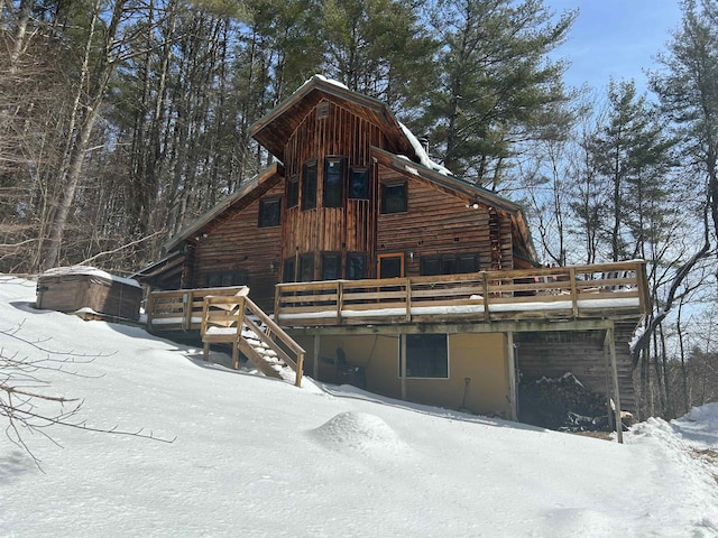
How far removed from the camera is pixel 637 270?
12.0 m

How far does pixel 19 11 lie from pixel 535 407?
21.1 meters

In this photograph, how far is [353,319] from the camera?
567 inches

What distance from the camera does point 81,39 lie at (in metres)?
22.9

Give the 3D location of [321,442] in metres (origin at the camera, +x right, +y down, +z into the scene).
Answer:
(-0.43, 1.97, 6.03)

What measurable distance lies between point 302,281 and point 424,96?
1470 centimetres

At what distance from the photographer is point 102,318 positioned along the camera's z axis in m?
15.0

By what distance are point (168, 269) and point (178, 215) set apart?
799cm

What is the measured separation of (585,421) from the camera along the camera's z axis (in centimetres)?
1605

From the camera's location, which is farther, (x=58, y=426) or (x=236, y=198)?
(x=236, y=198)

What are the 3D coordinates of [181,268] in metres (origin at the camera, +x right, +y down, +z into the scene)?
(-6.89, -0.02, 20.56)

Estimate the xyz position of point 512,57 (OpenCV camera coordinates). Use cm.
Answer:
(768, -1061, 2661)

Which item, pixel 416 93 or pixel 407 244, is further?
pixel 416 93

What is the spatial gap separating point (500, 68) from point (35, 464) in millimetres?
27404

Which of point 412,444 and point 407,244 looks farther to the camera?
point 407,244

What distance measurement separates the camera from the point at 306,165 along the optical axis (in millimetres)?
18016

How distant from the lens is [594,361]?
18062mm

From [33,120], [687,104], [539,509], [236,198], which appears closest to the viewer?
[539,509]

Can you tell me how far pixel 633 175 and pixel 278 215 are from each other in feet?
66.6

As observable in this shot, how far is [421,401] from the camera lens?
15.1 meters

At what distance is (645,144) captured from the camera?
90.5 ft

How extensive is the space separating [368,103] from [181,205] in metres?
14.8

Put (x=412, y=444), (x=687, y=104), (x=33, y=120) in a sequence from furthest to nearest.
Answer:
(x=687, y=104)
(x=33, y=120)
(x=412, y=444)
